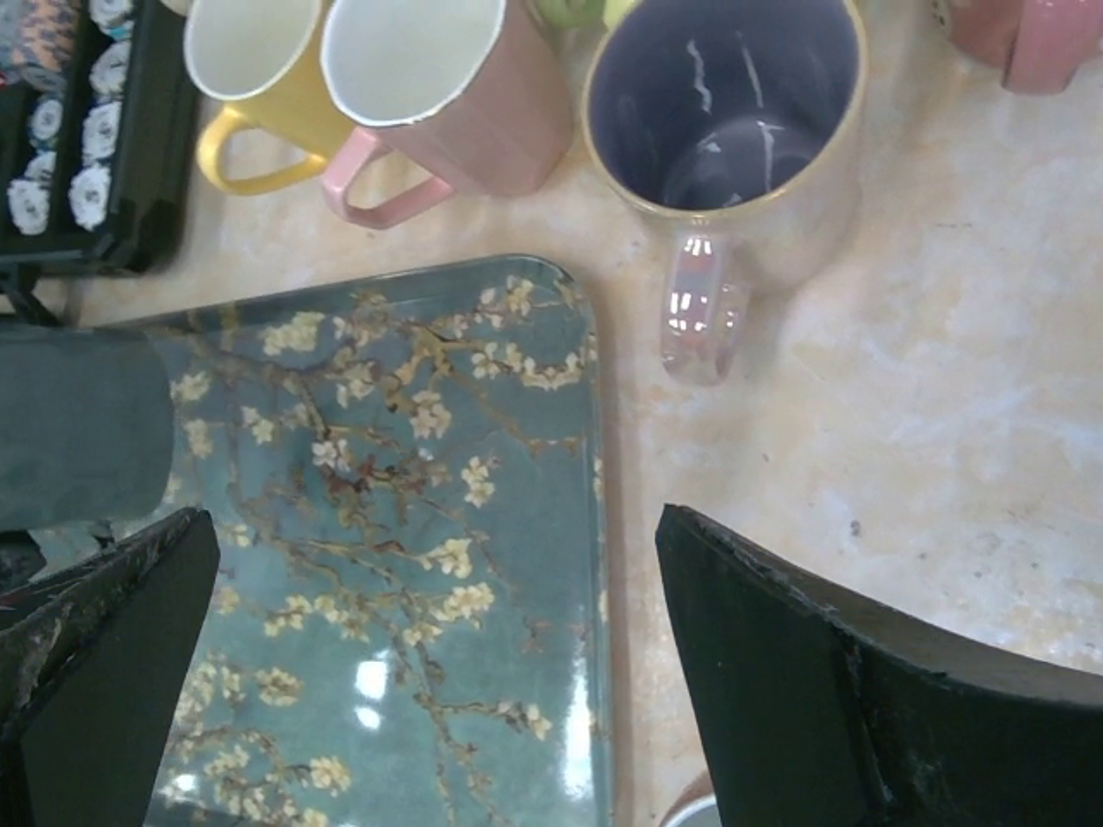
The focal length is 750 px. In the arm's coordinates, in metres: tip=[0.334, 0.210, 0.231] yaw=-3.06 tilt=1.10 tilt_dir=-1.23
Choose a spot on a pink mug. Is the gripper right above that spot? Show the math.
Pink mug: pixel (1031, 35)
Spot straight below the gripper: (651, 537)
Offset right in the picture ≈ 0.134 m
Offset up in the picture ≈ 0.139 m
Picture right, in the arm's axes = (cos(yaw), sin(yaw)) = (cos(-3.06), sin(-3.06)) = (-0.997, -0.082)
Picture up, in the arm's axes = (-sin(yaw), cos(yaw)) = (0.082, -0.997)
Move = offset right * picture right + offset up * picture up = 0.134 * (-0.997, -0.082) + 0.139 * (0.082, -0.997) = (-0.122, -0.150) m
New position = tip + move = (0.334, 0.210) + (-0.122, -0.150) = (0.212, 0.060) m
Distance to move = sqrt((-0.122)^2 + (-0.150)^2) = 0.193 m
Lined up (within 0.02 m)? 0.193 >= 0.02, so no
